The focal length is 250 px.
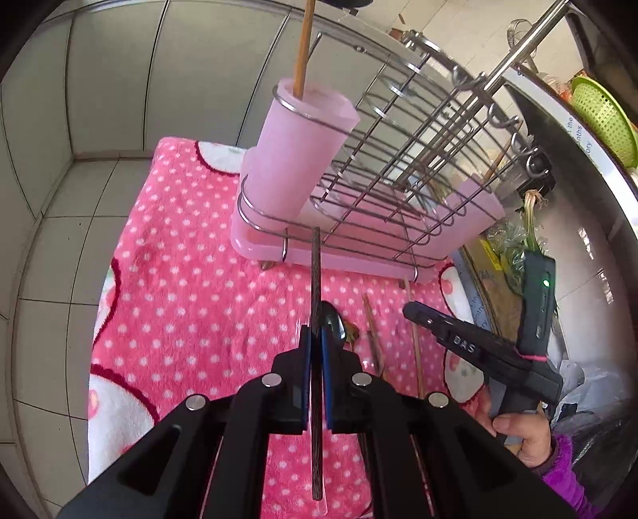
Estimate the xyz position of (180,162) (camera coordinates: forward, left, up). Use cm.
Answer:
(25.0, 16.9, 13.4)

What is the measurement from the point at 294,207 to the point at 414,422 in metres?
0.185

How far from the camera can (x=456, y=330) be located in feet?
0.544

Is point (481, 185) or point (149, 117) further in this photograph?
point (149, 117)

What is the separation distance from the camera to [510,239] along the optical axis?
18.25 inches

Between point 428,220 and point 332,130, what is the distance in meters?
0.191

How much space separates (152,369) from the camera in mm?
152

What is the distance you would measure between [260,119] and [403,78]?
23.36 inches

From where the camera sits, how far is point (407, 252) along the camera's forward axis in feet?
0.893

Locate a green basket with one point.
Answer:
[602,120]

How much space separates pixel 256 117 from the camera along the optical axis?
0.783 m

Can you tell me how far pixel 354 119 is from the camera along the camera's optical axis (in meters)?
0.139

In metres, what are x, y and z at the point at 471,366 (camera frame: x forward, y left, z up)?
(0.315, -0.247, -0.153)

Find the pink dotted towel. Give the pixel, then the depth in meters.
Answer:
[180,288], 0.198 meters

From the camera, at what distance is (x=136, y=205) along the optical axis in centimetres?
20.5

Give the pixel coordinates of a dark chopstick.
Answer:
(316, 272)

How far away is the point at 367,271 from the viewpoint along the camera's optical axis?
271 millimetres

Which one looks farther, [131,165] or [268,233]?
[131,165]

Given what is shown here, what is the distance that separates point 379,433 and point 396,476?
0.049ft

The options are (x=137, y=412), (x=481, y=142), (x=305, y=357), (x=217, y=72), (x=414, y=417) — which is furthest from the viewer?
(x=481, y=142)
